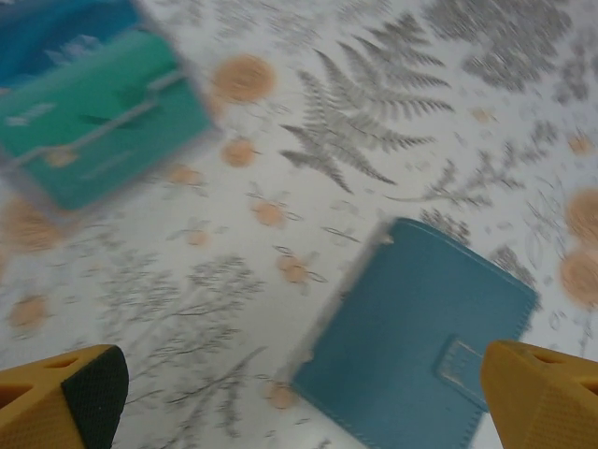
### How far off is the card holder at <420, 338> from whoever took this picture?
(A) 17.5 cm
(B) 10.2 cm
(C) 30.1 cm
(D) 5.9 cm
A

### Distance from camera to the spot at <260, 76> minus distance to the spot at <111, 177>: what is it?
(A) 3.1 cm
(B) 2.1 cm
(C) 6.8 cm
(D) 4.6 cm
D

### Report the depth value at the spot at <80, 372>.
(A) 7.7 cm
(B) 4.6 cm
A

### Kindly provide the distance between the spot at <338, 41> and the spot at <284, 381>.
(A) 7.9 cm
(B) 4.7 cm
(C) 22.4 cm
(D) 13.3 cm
C

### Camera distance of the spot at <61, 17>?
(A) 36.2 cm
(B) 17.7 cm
B

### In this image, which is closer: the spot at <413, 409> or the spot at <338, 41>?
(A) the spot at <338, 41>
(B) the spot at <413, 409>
B

